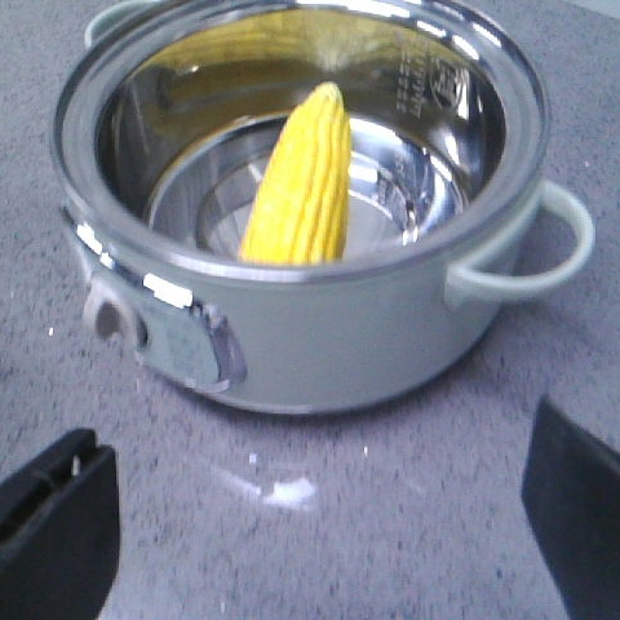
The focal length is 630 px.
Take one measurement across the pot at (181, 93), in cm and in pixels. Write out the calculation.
Physical size ≈ 22.9 cm
Edge pixels: (65, 206), (584, 206)
Size in the image = 584 − 65 = 519 px
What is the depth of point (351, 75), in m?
0.40
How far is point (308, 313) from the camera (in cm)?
25.7
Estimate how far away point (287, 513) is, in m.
0.32
